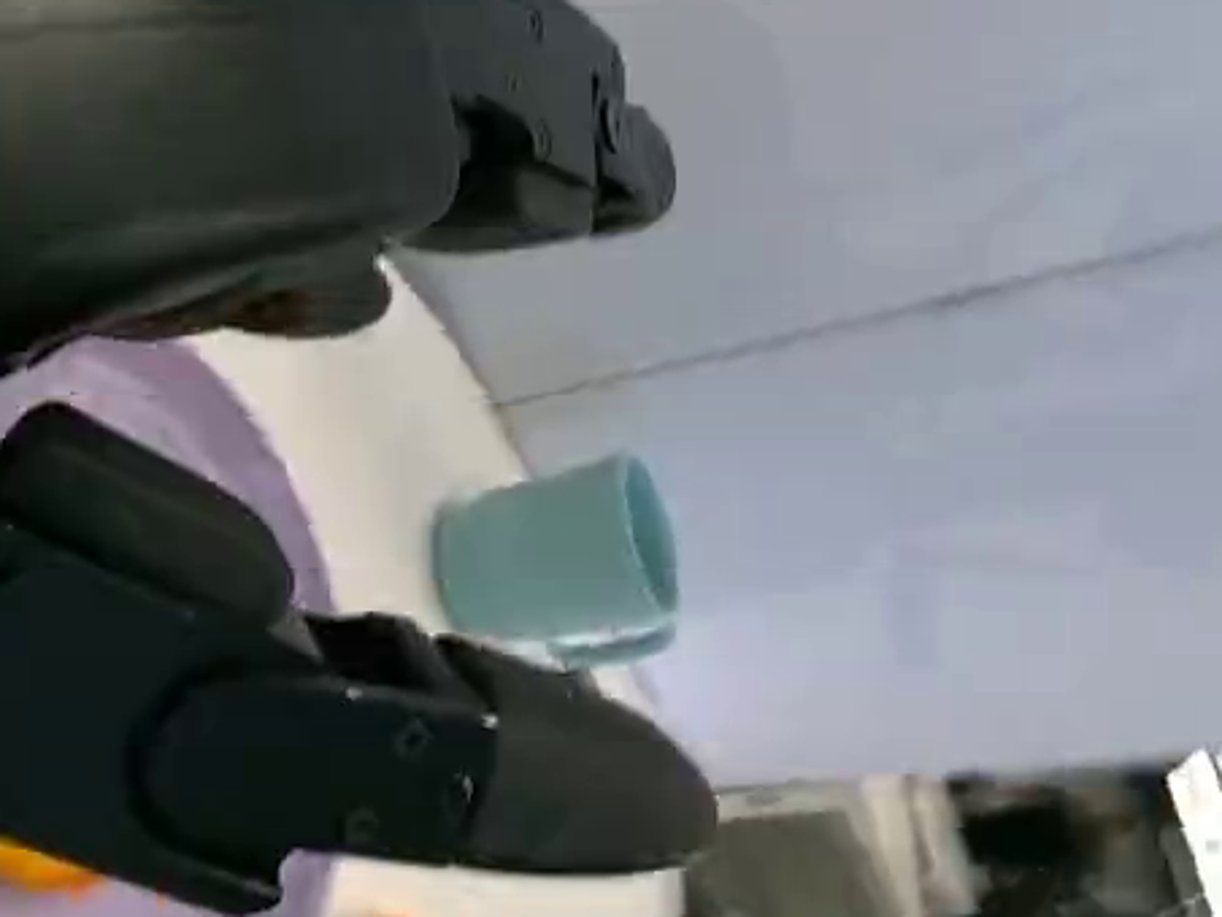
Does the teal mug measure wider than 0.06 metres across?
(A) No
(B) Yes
B
